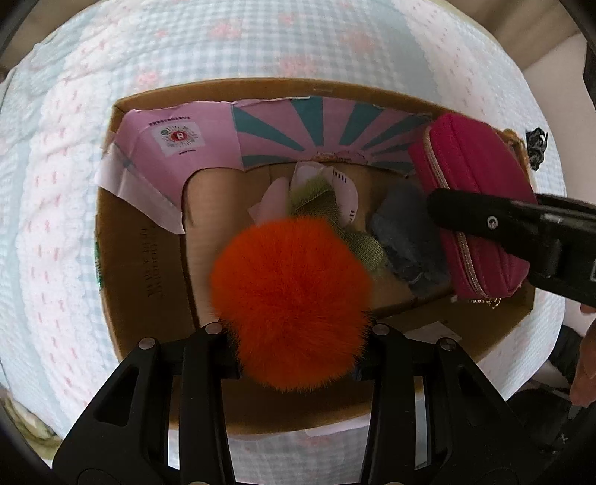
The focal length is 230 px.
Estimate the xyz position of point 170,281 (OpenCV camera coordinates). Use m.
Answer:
(-0.089, 0.036, 0.139)

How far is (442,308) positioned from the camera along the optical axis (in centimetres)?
19.4

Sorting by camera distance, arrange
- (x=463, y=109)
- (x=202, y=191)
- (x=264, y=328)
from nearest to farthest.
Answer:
1. (x=264, y=328)
2. (x=202, y=191)
3. (x=463, y=109)

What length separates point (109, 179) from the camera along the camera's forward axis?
82 millimetres

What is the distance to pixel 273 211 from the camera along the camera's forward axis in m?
0.174

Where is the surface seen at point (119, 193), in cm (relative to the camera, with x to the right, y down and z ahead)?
(-9.1, -1.8, 9.0)

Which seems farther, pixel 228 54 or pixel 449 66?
pixel 449 66

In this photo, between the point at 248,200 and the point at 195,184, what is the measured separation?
0.153 ft

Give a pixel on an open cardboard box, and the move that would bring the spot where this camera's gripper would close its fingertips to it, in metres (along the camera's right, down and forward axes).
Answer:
(141, 280), offset (-0.089, -0.006, -0.024)

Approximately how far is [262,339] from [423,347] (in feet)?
0.198

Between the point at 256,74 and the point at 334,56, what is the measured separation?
96 mm

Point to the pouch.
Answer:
(473,179)

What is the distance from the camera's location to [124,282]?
3.61 inches

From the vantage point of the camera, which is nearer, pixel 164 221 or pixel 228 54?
pixel 164 221

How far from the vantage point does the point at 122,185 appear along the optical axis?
0.091 m

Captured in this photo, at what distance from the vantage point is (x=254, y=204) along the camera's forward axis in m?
0.182

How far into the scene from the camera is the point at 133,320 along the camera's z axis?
92 millimetres

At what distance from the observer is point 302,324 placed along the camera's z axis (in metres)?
0.071

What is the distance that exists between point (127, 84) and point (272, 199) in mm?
230

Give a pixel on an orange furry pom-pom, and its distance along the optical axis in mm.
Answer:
[294, 294], 76 mm
